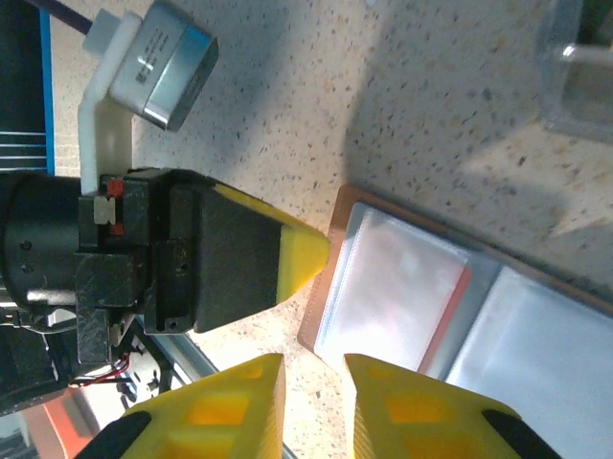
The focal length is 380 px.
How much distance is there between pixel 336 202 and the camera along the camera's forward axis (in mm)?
203

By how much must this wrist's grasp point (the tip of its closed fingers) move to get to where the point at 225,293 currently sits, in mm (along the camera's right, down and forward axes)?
(-35, -10, 61)

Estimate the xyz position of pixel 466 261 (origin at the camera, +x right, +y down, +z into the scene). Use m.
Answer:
(0.064, 0.011, 0.151)

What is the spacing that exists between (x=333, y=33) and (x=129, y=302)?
0.156m

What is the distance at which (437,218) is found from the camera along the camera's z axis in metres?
0.168

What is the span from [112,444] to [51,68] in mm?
576

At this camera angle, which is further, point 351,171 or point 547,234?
point 351,171

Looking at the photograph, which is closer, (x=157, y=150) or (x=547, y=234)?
(x=547, y=234)

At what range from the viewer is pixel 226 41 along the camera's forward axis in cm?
24.2

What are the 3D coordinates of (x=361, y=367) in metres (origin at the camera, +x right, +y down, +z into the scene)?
(0.012, 0.029, 0.080)

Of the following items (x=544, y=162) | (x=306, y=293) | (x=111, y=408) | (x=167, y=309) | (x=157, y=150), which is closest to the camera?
(x=544, y=162)

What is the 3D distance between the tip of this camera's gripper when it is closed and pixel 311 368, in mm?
154

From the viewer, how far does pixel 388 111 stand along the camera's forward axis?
6.88 inches

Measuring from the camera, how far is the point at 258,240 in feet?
0.504

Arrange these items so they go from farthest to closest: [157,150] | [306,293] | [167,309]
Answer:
1. [157,150]
2. [306,293]
3. [167,309]

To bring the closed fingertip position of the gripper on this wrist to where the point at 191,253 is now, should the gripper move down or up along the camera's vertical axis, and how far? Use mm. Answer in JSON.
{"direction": "up", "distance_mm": 26}

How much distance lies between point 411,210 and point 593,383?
0.307 feet

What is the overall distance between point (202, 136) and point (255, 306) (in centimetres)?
16.5

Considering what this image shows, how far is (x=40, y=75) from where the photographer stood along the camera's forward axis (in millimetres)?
528

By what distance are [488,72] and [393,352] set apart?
0.424 ft

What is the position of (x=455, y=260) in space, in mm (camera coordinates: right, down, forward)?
(61, 11, 153)

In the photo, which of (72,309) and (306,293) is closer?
(72,309)

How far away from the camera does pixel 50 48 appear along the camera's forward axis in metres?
0.473

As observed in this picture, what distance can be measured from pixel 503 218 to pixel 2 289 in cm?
19.7

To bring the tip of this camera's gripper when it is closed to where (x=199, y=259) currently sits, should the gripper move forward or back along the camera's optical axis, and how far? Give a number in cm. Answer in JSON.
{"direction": "forward", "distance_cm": 5.7}

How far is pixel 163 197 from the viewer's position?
14.9 centimetres

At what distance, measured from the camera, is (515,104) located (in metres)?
0.140
